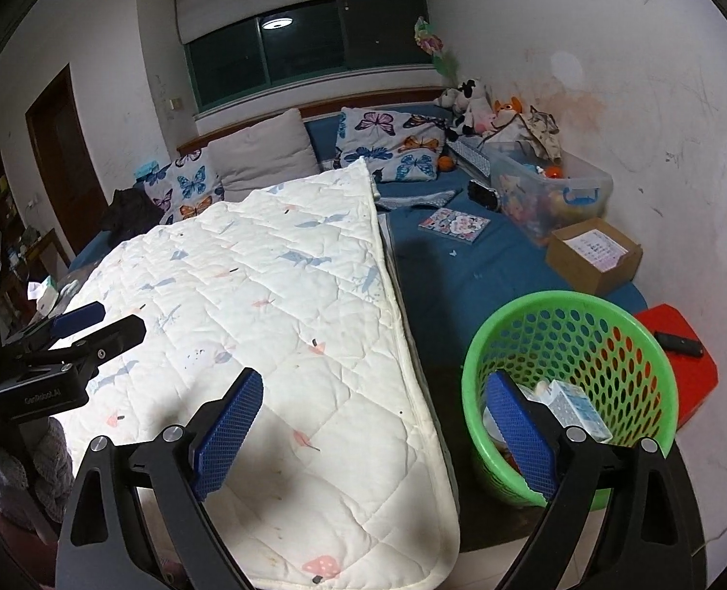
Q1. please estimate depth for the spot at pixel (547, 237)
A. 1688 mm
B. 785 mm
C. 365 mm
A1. B. 785 mm

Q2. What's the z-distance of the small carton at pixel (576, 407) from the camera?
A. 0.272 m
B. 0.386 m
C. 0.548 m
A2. A. 0.272 m

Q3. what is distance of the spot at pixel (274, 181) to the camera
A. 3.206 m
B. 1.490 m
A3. B. 1.490 m

